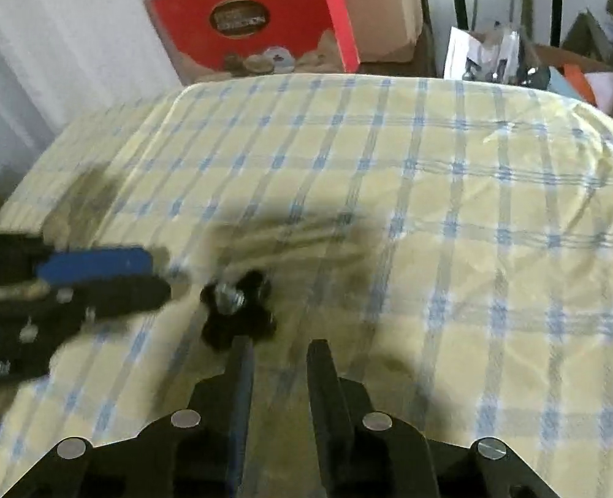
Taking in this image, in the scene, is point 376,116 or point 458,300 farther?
point 376,116

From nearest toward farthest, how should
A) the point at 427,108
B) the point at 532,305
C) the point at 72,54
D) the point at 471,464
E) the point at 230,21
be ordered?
1. the point at 471,464
2. the point at 532,305
3. the point at 427,108
4. the point at 72,54
5. the point at 230,21

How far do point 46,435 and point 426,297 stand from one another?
0.221m

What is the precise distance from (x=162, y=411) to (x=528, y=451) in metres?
0.163

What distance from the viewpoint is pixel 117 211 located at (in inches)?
10.35

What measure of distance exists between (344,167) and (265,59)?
1.552ft

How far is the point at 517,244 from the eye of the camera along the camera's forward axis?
16.9 centimetres

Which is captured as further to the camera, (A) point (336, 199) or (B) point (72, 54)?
(B) point (72, 54)

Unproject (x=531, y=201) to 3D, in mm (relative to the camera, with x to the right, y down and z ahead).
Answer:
(125, -26, 181)

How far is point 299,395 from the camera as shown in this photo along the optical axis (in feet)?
0.502

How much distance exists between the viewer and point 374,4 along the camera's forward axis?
1.754 feet

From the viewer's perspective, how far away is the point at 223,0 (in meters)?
0.514

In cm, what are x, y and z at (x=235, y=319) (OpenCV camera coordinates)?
(-3.3, 3.3, 17.1)

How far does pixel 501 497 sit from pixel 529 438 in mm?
87

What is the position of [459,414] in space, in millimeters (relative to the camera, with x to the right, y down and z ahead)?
(62, 65, 132)

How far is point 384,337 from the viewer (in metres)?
0.160

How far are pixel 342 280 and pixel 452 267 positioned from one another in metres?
0.053

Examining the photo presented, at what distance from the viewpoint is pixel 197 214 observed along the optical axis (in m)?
0.235

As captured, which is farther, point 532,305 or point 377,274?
point 377,274

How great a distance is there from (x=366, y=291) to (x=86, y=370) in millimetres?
162

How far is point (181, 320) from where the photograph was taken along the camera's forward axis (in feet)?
0.623

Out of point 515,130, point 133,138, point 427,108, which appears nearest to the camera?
point 515,130

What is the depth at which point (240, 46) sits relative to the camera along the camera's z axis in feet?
1.928
